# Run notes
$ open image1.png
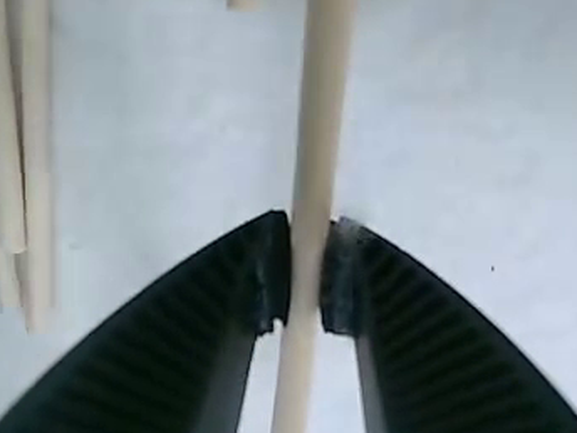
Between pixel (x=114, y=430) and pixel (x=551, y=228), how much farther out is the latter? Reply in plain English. Looks like 3.8 in.
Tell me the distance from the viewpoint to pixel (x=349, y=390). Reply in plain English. Looks like 8.1 in.
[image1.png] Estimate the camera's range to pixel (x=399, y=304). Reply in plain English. Close to 4.5 in.
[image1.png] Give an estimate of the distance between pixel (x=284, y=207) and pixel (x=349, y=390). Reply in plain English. The distance is about 2.2 in.
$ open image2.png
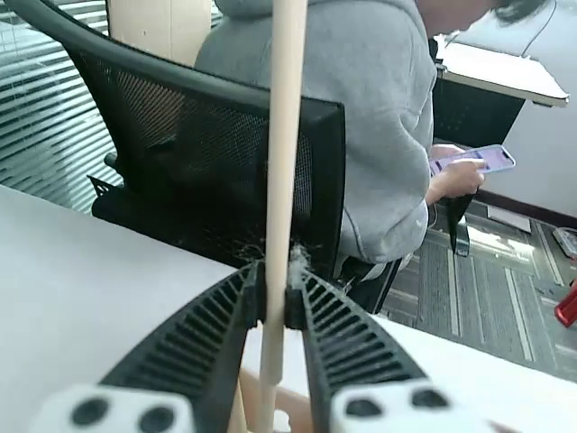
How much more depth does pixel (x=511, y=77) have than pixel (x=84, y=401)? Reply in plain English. Pixel (x=511, y=77) is 56.3 in farther back.
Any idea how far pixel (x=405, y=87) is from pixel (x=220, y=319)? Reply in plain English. Just about 18.1 in.
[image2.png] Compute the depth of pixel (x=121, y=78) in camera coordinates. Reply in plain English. Looks like 18.9 in.
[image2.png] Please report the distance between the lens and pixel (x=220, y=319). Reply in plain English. That's 4.2 in.
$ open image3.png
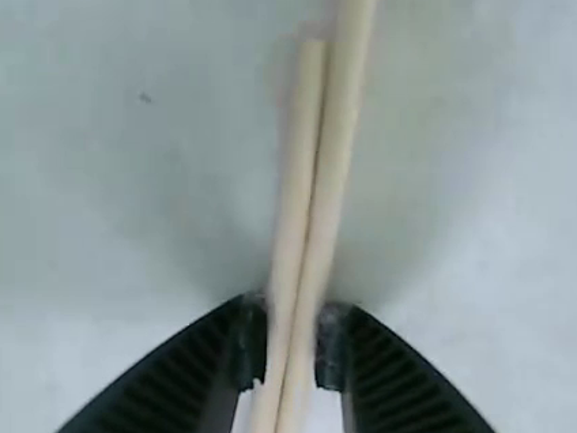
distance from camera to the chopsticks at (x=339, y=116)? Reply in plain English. The camera is 4.8 in from the chopsticks at (x=339, y=116).
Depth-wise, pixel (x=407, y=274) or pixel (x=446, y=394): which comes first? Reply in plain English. Pixel (x=446, y=394) is closest.
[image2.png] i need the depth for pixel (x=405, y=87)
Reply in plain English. It's roughly 19.6 in from the lens.
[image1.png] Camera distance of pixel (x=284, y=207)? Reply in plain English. Roughly 7.2 in.
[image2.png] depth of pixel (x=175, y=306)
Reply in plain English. Depth: 15.1 in.
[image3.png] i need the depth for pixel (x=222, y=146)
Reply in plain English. Approximately 5.0 in.
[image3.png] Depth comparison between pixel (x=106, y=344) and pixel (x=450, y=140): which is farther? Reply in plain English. Pixel (x=106, y=344), I'd say.
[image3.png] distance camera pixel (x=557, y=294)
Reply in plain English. Somewhere near 5.3 in.
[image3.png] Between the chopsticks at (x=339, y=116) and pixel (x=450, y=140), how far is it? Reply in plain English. Straight line: 0.9 in.
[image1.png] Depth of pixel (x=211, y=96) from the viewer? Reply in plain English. Around 6.6 in.
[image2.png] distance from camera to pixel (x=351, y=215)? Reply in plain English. About 21.6 in from the camera.
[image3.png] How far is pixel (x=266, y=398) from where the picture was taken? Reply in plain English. The depth is 5.7 in.
